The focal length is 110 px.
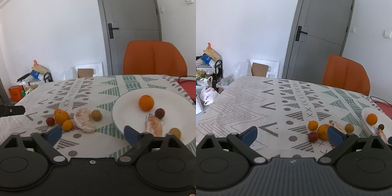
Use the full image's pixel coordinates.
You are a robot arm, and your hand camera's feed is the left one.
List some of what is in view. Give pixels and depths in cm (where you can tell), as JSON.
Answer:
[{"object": "dark brown fruit", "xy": [159, 113], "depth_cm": 23.2}, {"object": "yellow-green fruit", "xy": [96, 115], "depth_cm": 27.1}, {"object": "orange chair", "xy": [154, 58], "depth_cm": 69.1}, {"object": "small yellow fruit", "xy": [175, 132]}, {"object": "black cable", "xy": [192, 76]}, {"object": "peeled pomelo segment", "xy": [154, 125], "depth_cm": 20.1}]

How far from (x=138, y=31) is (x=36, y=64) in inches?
70.56

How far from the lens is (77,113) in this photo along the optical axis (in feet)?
0.925

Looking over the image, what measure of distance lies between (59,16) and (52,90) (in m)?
1.580

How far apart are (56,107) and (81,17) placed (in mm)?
1597

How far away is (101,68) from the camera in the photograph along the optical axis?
1.719 m

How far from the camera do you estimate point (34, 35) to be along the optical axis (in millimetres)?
1529

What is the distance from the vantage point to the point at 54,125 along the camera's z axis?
11.01 inches

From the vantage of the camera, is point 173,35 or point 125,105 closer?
point 125,105

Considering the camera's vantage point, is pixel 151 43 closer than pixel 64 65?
Yes

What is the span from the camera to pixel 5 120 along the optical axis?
31.3cm

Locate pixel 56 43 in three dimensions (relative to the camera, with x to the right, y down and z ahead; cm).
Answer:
(-67.8, -89.9, 160.5)

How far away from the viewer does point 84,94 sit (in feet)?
1.291

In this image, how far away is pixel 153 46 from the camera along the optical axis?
0.678m

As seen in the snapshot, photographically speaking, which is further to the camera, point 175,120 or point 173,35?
point 173,35

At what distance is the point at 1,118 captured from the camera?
324 millimetres

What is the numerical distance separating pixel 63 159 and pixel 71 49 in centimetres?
182.2

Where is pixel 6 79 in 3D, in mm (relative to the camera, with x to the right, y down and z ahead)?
(-2162, -466, 2012)
